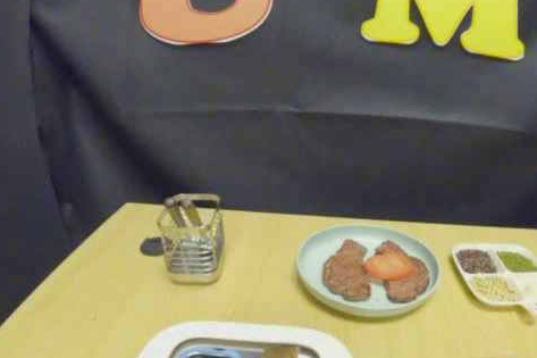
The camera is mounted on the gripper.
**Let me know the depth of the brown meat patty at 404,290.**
18.0 in

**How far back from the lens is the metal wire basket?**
16.9 in

